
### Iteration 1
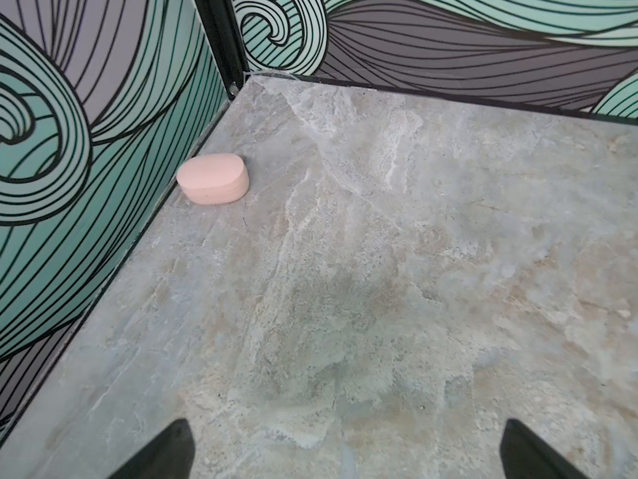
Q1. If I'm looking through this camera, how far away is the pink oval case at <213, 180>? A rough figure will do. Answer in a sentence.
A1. That's 29 cm.

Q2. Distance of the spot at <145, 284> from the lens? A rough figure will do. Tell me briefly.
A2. Estimated at 27 cm.

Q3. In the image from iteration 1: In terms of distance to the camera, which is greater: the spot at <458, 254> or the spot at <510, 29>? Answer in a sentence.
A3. The spot at <510, 29> is further away.

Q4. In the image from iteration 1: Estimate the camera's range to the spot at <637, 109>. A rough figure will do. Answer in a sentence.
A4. It's about 34 cm away.


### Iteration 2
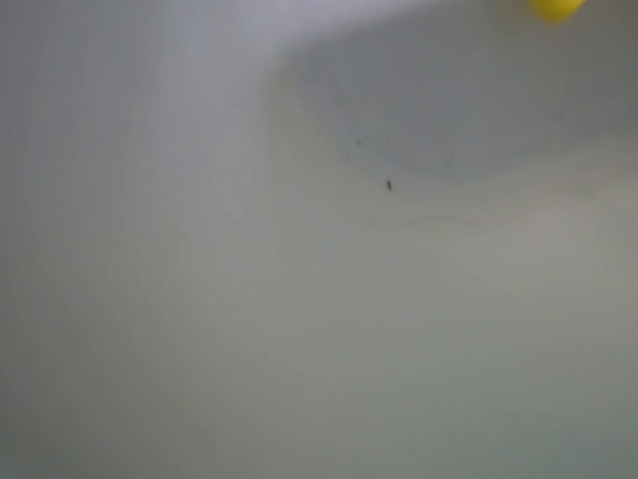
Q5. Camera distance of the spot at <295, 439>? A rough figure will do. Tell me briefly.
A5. Looks like 10 cm.


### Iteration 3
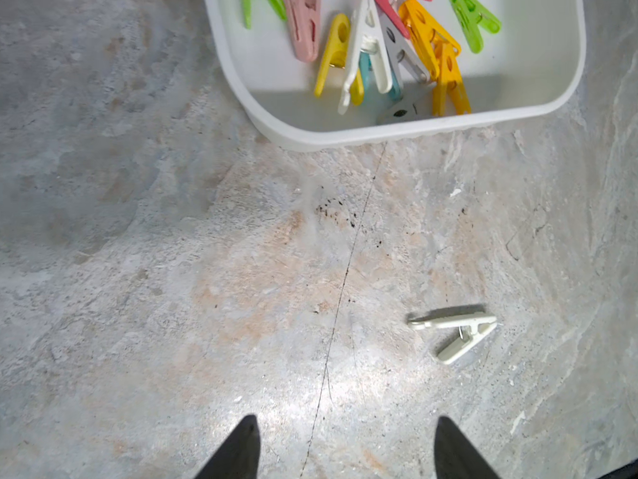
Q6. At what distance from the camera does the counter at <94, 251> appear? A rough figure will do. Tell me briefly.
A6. Somewhere near 21 cm.

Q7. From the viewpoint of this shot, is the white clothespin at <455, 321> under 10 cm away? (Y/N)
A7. N.

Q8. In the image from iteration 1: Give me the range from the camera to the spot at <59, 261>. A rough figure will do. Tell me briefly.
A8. Somewhere near 29 cm.

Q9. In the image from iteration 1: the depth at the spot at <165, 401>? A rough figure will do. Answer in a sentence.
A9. It's roughly 22 cm from the lens.

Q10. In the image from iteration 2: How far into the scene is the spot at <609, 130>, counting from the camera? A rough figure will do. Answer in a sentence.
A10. The camera is 6 cm from the spot at <609, 130>.

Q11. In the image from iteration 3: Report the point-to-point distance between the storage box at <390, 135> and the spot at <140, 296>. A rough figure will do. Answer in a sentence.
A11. I'd say 18 cm.

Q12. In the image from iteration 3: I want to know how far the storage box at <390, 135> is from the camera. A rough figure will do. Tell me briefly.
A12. Depth: 18 cm.

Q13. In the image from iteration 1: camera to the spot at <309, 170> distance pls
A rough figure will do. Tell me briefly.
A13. 32 cm or so.

